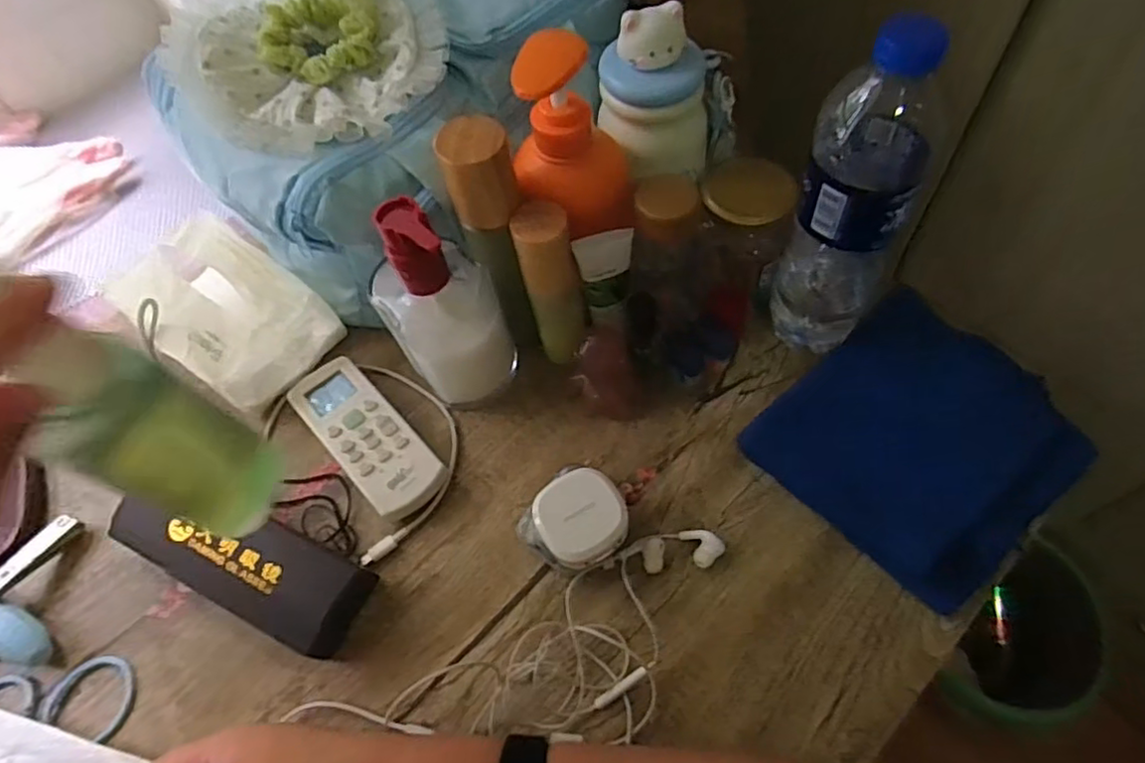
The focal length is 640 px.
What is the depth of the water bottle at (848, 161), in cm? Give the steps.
Endpoints: (917, 12), (805, 349)
Physical span ≈ 21.8 cm
Span in pixels = √((917 − 805)² + (349 − 12)²) = 355 px
Distance from the camera = focal length × physical span / span in pixels = 640 × 21.8 / 355 = 39.3 cm
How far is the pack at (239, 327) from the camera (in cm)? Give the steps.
Endpoints: (150, 250), (300, 378)
Physical span ≈ 14.3 cm
Span in pixels = √((300 − 150)² + (378 − 250)²) = 197 px
Distance from the camera = focal length × physical span / span in pixels = 640 × 14.3 / 197 = 46.5 cm
